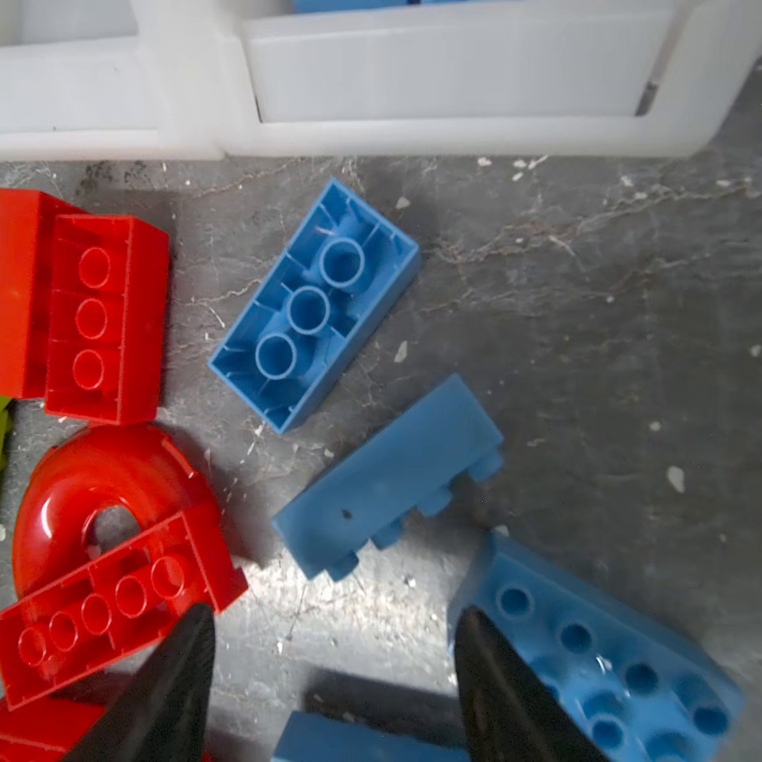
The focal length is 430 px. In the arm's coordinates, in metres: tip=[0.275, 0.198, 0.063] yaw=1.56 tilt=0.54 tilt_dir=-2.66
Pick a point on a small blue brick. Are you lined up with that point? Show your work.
Small blue brick: at (309, 734)
Spot straight below the gripper: (357, 573)
Offset right in the image ≈ -0.019 m
Offset up in the image ≈ -0.057 m
Image right, in the arm's axes = (cos(yaw), sin(yaw)) = (cos(1.56), sin(1.56)) = (0.011, 1.000)
Image up, in the arm's axes = (-sin(yaw), cos(yaw)) = (-1.000, 0.011)
Move = offset right * image right + offset up * image up = -0.019 * (0.011, 1.000) + (-0.057) * (-1.000, 0.011) = (0.057, -0.020) m
New position = tip + move = (0.275, 0.198) + (0.057, -0.020) = (0.332, 0.178) m
Distance to move = sqrt(0.057^2 + (-0.020)^2) = 0.060 m
Lined up (within 0.02 m)? 0.060 >= 0.02, so no
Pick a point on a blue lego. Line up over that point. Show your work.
Blue lego: at (339, 276)
Spot straight below the gripper: (357, 573)
Offset right in the image ≈ -0.008 m
Offset up in the image ≈ 0.079 m
Image right, in the arm's axes = (cos(yaw), sin(yaw)) = (cos(1.56), sin(1.56)) = (0.011, 1.000)
Image up, in the arm's axes = (-sin(yaw), cos(yaw)) = (-1.000, 0.011)
Move = offset right * image right + offset up * image up = -0.008 * (0.011, 1.000) + 0.079 * (-1.000, 0.011) = (-0.079, -0.007) m
New position = tip + move = (0.275, 0.198) + (-0.079, -0.007) = (0.196, 0.191) m
Distance to move = sqrt((-0.079)^2 + (-0.007)^2) = 0.079 m
Lined up to begin with (within 0.02 m)? 0.079 >= 0.02, so no
